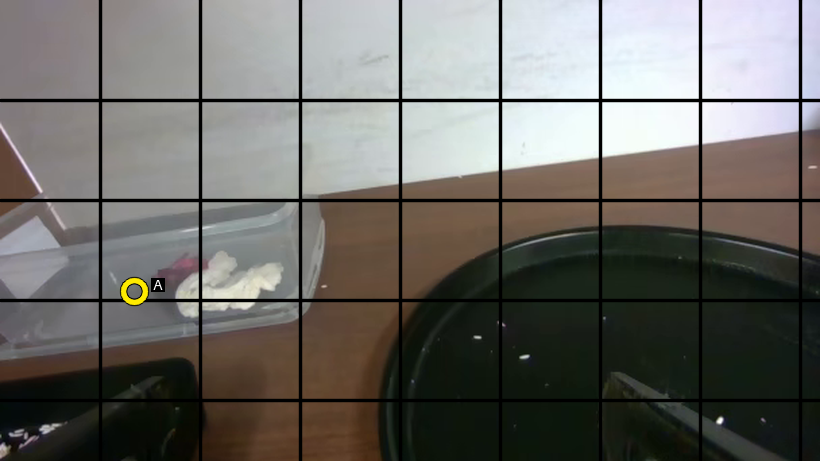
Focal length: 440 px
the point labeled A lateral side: Left.
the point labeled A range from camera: 39.2 cm.
